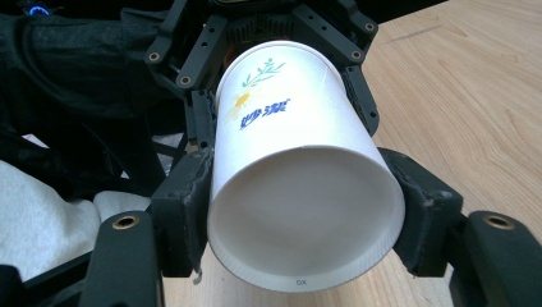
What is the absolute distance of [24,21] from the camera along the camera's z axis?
0.282m

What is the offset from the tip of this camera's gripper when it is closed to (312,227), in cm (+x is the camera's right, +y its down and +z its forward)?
(0.3, 1.2, -3.6)

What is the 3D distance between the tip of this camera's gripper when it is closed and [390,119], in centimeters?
22.9

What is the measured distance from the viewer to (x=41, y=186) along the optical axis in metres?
0.282

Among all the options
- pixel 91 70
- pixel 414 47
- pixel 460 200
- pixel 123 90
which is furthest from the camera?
pixel 414 47

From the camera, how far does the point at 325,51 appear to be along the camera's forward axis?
0.152 m

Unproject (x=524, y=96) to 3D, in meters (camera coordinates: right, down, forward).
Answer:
(0.246, -0.056, 0.266)

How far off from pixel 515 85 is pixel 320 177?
1.072 ft

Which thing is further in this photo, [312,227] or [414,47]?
[414,47]

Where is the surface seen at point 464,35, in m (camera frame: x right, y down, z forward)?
(0.262, -0.160, 0.370)

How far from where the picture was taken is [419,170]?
8.3cm

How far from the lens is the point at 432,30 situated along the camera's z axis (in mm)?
403

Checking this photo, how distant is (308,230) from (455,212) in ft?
0.123

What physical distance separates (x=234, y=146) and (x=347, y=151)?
0.030m

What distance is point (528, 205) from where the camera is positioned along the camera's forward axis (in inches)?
7.73

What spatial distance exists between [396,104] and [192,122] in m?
0.260

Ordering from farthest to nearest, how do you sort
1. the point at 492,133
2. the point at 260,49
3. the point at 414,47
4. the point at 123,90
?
1. the point at 414,47
2. the point at 123,90
3. the point at 492,133
4. the point at 260,49

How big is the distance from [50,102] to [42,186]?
10.1 centimetres

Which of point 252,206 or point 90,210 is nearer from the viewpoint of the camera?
point 252,206

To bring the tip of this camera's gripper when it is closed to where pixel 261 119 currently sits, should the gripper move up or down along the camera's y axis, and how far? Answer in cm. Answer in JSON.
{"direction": "up", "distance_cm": 1.8}

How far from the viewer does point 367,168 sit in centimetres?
6.9

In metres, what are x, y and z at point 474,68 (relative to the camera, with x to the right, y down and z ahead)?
(0.236, -0.099, 0.317)

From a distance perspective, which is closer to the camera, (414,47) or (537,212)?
(537,212)

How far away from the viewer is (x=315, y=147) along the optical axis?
65mm

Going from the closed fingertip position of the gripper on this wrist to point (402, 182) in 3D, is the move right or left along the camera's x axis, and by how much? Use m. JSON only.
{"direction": "right", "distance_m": 0.029}

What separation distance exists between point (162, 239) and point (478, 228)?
0.075m

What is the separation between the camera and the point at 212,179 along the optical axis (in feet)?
0.263
